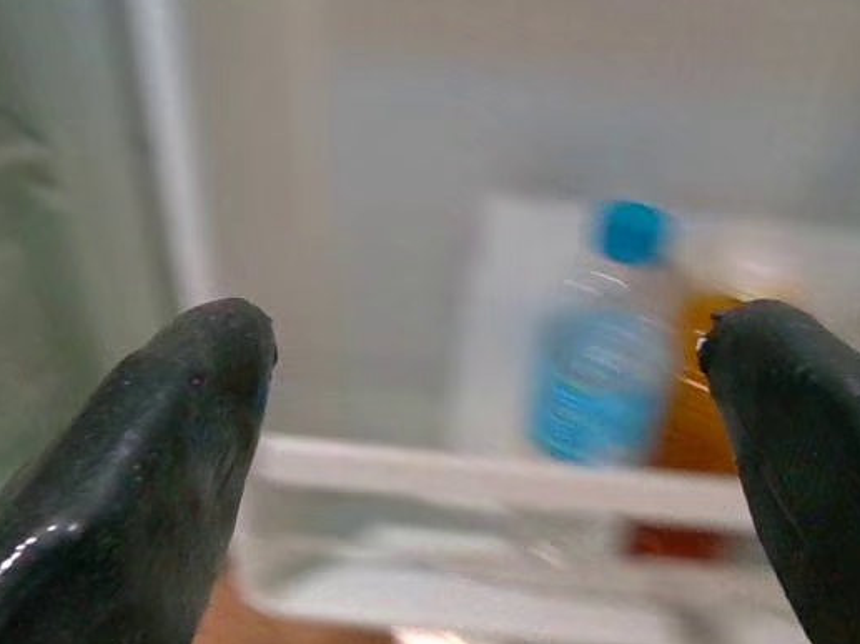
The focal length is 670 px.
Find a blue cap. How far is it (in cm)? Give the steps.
Pixel: (631, 230)
Edge pixels: (595, 228), (668, 238)
Apparent span = sqrt((668 - 595)^2 + (238 - 228)^2) = 74 px
Actual span ≈ 2.8 cm
Depth = focal length * actual span / apparent span = 670 * 2.8 / 74 = 25.4 cm
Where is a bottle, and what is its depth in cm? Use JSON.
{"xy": [604, 360], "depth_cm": 29.7}
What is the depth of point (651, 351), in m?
0.298
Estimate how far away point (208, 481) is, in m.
0.075
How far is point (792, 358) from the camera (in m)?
0.078
